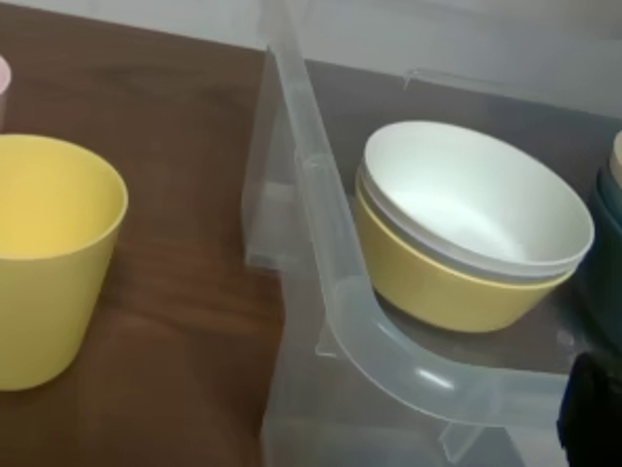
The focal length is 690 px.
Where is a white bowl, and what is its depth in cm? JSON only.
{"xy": [478, 202], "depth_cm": 39.8}
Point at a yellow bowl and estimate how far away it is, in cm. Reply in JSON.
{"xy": [454, 299], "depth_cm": 32.6}
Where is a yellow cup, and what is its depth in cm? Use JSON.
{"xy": [19, 200], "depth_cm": 29.2}
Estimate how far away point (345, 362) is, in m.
0.172
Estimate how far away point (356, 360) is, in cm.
15.3
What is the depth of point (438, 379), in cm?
14.9
